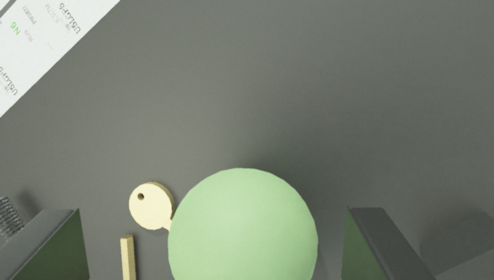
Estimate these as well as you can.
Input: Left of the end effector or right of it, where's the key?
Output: left
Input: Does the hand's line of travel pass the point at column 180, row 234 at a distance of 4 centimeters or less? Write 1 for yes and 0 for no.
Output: 1
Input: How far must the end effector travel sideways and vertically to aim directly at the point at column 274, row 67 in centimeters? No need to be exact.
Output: right 2 / up 4
